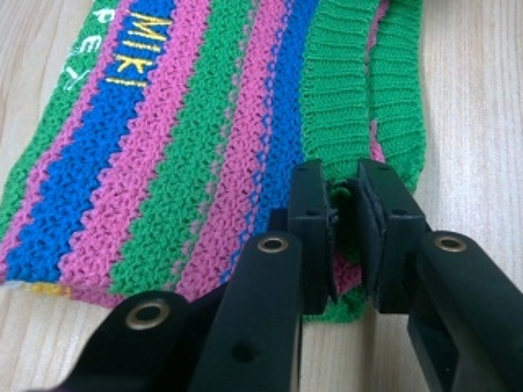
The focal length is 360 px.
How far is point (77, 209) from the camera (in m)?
0.101
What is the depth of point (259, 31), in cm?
13.1
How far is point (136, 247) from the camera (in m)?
0.099
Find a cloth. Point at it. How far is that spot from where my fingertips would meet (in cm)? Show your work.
Where the fingertips would meet: at (345, 202), depth ≈ 11.2 cm
Cloth: at (213, 92), depth ≈ 11.9 cm
Ahead = object depth - fingertip depth = 11.9 - 11.2 = 0.7 cm
Right of the fingertips ≈ -4.4 cm
Down from the fingertips ≈ -3.7 cm
Straight-line distance = √(ahead² + right² + down²) = √(0.7² + (-4.4)² + (-3.7)²) = 5.8 cm
